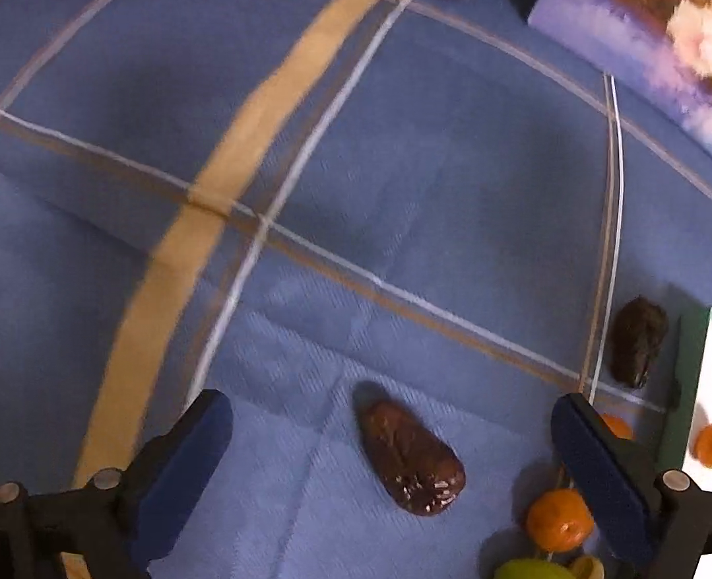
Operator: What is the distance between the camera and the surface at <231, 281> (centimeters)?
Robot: 17.9 cm
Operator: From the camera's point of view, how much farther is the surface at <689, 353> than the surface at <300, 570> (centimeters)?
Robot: 4.9 cm
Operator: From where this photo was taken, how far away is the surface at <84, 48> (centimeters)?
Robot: 20.2 cm
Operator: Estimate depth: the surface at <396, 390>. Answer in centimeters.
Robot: 17.9 cm
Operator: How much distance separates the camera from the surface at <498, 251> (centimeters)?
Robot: 20.7 cm
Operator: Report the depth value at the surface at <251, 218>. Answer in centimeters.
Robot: 18.8 cm
